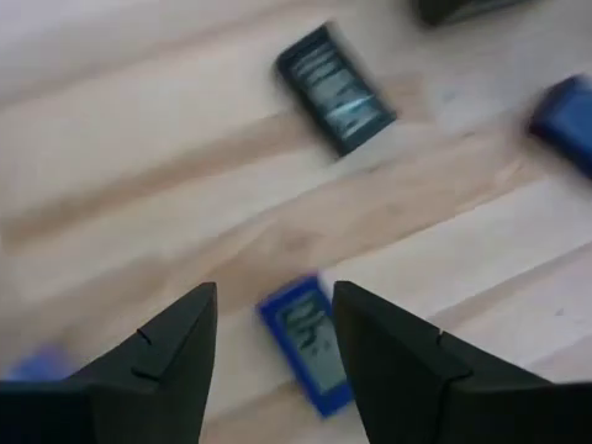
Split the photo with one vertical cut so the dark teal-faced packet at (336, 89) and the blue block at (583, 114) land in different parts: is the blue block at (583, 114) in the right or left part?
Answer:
right
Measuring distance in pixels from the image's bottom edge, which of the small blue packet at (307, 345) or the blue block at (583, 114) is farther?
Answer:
the blue block
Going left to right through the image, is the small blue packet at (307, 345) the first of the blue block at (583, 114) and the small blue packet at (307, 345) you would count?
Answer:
yes
